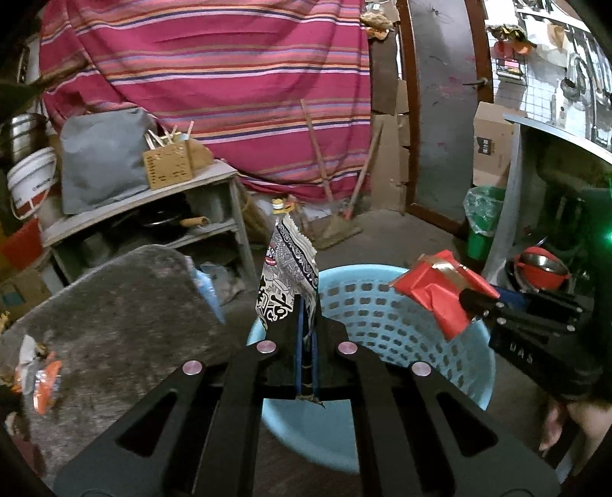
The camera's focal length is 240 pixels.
Find the distance between the grey table at (115, 325) and the camera.
9.2 inches
Which is closer to the camera if you compare point (415, 85) and the red wrapper at (436, 285)?
the red wrapper at (436, 285)
Can you tell how far the black-and-white printed wrapper at (285, 273) is from the camera?
4.9 inches
Tell me how far into the scene the light blue perforated basket at (386, 325) sits, measured from the camera.
13.1 inches
What is the distance between the camera and point (323, 283)?
11.8 inches
Depth estimate for point (214, 279), please.
37.2 inches
